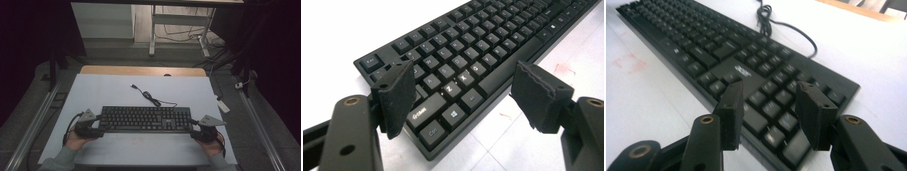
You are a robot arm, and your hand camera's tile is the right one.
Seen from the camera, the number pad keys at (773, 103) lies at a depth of 152 millimeters.
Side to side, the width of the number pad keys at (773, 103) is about 14 millimeters.
